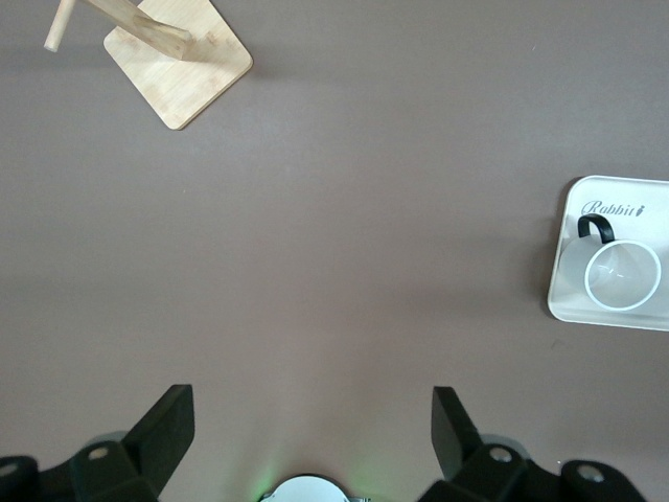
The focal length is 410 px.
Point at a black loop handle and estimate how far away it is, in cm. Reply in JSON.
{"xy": [600, 222], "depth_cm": 53.5}
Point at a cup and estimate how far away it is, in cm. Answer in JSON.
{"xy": [619, 272], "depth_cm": 60.4}
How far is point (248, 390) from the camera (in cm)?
68.3
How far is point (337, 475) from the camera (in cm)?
70.5
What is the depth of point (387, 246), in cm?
62.3
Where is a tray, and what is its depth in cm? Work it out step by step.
Position in the image: (635, 204)
Edges: (607, 324), (620, 178)
Size in pixels = √((620 − 607)² + (324 − 178)²) = 147 px
Physical size ≈ 22.2 cm
Depth = focal length × physical size / size in pixels = 410 × 22.2 / 147 = 61.9 cm
